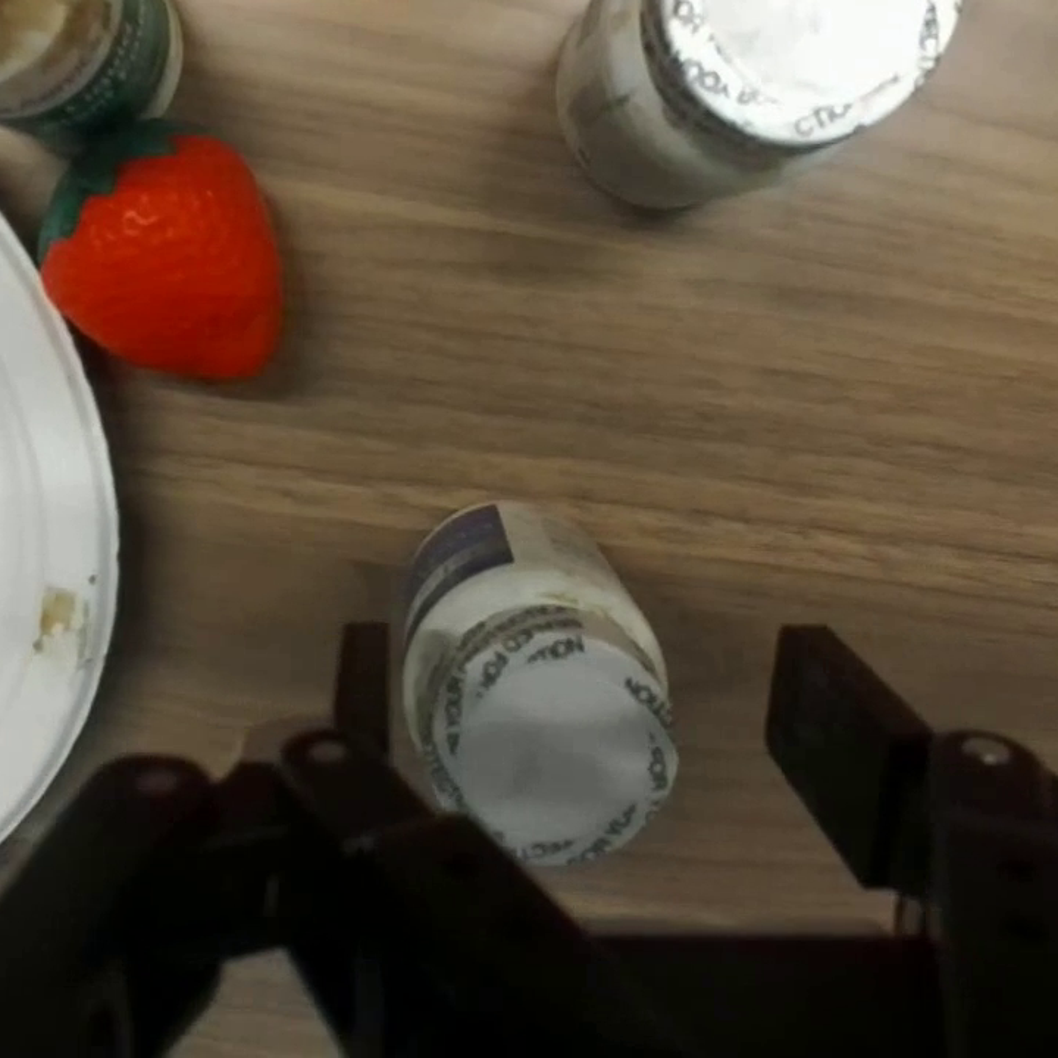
<question>If this shot were displayed unmirrored, unlike a selfie preview, is the toy strawberry @ x=159, y=254 on the right or left of the white bottle @ x=532, y=678?</question>
<answer>left</answer>
<question>Does the toy strawberry @ x=159, y=254 sit sideways between the white bottle @ x=532, y=678 and the image's left edge?</question>
<answer>yes</answer>
